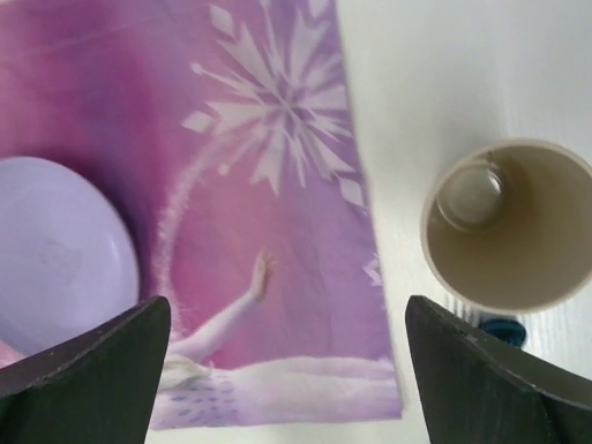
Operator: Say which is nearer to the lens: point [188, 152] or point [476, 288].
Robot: point [476, 288]
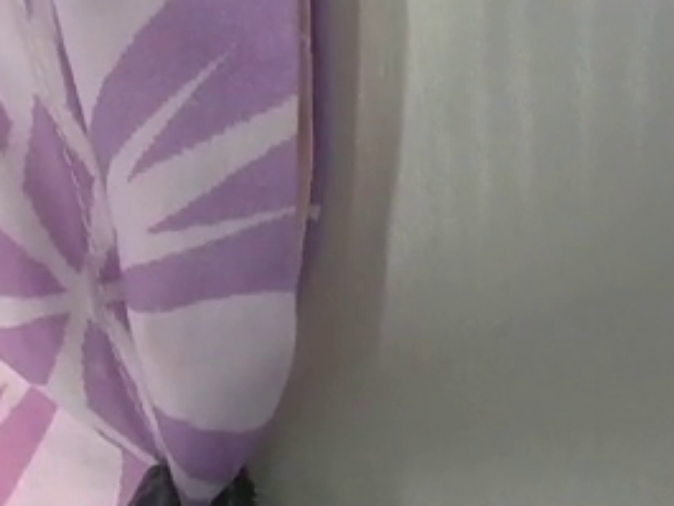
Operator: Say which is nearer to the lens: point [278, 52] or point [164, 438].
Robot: point [278, 52]
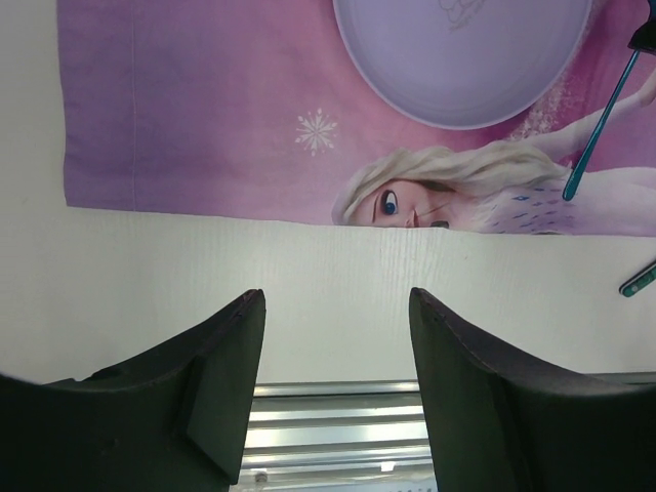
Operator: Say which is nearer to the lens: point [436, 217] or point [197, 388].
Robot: point [197, 388]
